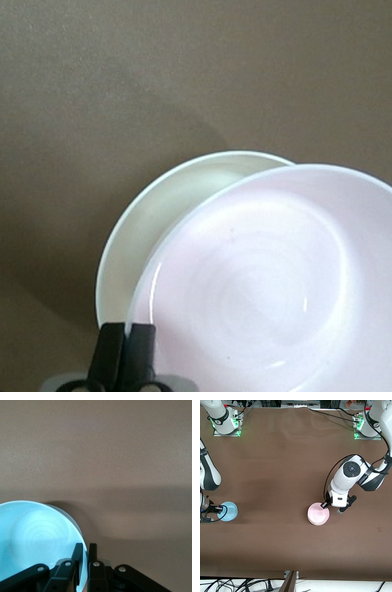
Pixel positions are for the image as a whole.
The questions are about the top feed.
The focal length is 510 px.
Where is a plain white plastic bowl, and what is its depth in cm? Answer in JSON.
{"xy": [175, 201], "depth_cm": 23.9}
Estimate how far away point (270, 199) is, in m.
0.195
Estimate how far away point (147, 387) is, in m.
0.118
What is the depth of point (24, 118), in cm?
23.3
